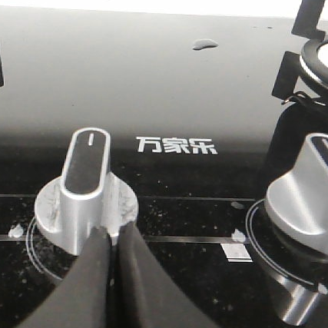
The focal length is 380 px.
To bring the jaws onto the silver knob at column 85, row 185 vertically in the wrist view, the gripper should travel twelve millimetres up.
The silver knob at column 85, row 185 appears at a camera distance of one hundred thirty-three millimetres.
